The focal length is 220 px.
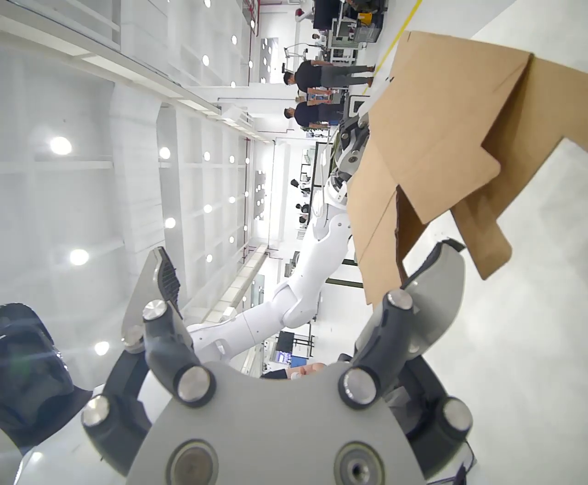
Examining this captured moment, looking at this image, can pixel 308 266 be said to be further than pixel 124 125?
No

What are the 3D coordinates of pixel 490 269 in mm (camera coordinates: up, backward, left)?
(-19, -95, -95)

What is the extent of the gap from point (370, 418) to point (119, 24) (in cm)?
544.0

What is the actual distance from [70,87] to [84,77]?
323 mm

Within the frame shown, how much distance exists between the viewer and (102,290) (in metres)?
3.745

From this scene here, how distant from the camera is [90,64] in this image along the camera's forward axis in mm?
3073

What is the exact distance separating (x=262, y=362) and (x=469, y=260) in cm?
652.8

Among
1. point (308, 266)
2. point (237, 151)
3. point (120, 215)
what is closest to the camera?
point (308, 266)

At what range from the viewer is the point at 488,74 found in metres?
0.095

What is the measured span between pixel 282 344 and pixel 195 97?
6018mm

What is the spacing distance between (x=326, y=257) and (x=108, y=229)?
4.802m

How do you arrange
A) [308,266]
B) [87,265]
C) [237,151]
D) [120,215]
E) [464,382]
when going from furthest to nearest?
1. [237,151]
2. [120,215]
3. [87,265]
4. [308,266]
5. [464,382]

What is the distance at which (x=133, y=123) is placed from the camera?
3.953m

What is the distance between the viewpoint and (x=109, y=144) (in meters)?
3.828

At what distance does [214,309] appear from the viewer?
5948mm

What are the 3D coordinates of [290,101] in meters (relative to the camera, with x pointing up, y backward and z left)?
(2.739, -4.674, -0.069)

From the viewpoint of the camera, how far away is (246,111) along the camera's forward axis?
16.700 feet

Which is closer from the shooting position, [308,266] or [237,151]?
[308,266]

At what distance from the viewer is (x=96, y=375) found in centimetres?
353.7

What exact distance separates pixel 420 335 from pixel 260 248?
6930 mm

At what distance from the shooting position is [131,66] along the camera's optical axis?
127.20 inches

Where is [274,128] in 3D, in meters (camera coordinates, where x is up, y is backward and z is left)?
(2.831, -6.204, 0.369)

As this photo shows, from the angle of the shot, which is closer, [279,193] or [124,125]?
[124,125]
